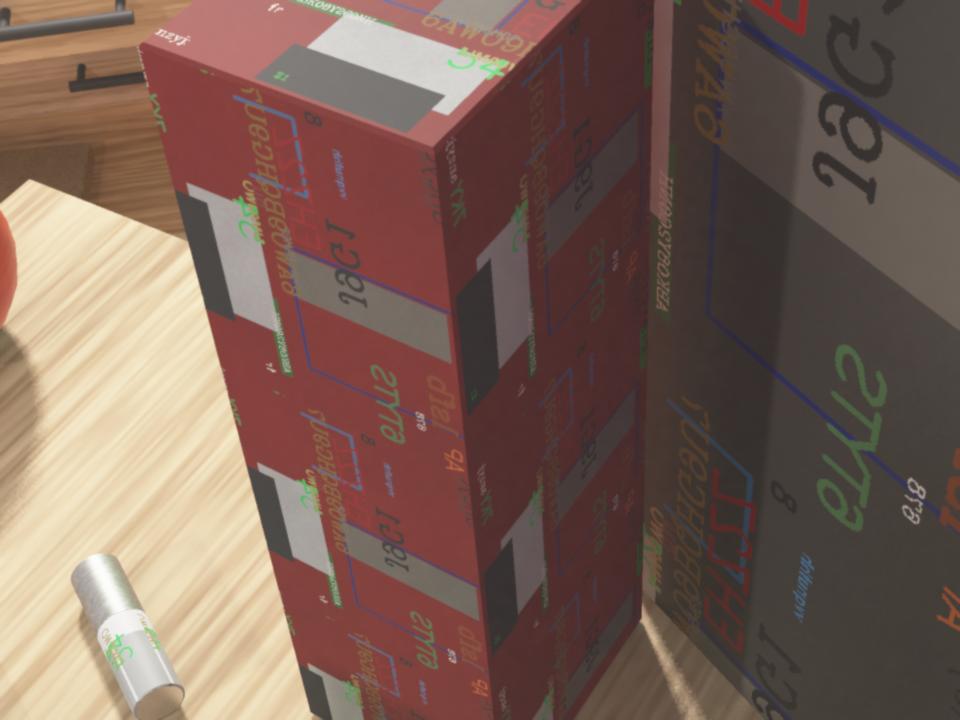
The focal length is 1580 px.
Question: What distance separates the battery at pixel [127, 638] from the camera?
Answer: around 419 mm

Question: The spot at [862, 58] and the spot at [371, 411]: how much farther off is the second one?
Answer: around 43 mm

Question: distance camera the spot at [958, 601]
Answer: around 304 mm

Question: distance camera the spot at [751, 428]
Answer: around 343 mm

